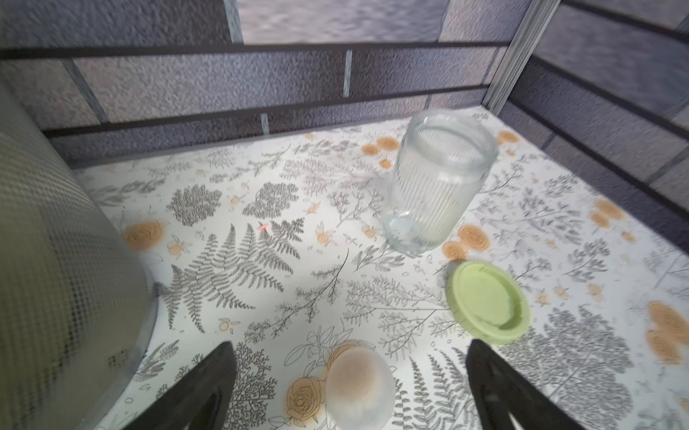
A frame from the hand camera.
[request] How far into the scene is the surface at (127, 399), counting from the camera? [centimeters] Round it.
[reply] 18 cm
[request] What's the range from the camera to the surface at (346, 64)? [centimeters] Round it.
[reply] 41 cm
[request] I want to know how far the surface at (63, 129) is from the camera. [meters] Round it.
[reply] 0.31 m
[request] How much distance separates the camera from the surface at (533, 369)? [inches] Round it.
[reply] 9 in
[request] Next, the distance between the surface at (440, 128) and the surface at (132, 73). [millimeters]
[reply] 376 mm
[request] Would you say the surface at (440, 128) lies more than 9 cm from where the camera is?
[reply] yes
